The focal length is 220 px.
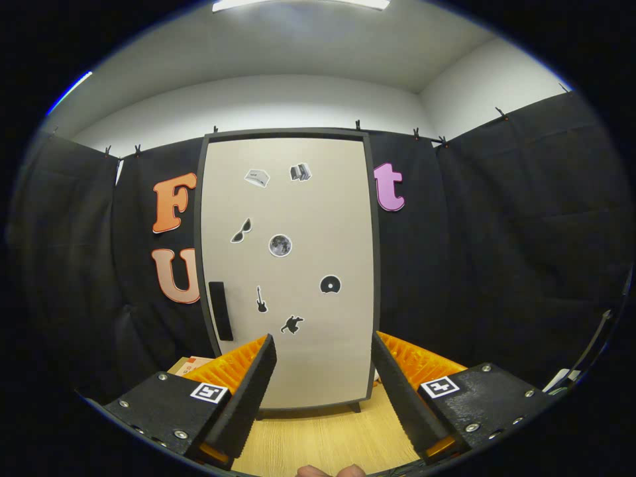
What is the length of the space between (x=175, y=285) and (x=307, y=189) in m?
0.849

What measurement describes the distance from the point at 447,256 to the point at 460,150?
67.4 centimetres

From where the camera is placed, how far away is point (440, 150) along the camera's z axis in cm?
102.4

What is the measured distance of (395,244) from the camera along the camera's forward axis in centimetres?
103.8

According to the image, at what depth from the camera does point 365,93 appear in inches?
45.56

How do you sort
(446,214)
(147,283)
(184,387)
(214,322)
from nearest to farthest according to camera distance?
(184,387)
(214,322)
(147,283)
(446,214)

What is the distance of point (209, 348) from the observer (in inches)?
32.79

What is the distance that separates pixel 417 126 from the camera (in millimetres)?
1165

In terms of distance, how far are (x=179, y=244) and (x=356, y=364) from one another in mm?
899

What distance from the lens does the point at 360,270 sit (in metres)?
0.424

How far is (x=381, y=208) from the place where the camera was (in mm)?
1039

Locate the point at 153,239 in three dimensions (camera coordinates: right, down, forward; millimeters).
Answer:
(-804, -5, 839)

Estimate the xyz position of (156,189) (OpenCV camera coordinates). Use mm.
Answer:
(-826, -298, 862)

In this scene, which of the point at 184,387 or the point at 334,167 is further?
the point at 334,167

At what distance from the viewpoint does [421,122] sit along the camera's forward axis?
3.855 ft

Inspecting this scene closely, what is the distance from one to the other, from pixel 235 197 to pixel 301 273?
211 millimetres

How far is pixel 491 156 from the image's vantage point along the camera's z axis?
70.8 centimetres

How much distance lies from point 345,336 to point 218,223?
1.213 feet

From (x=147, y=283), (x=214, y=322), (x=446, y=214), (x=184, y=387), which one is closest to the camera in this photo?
(x=184, y=387)

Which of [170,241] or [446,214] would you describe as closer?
[170,241]

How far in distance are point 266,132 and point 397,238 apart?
85.2 centimetres

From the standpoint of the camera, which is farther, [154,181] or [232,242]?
[154,181]

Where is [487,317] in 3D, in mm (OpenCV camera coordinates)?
(845, 436, 764)
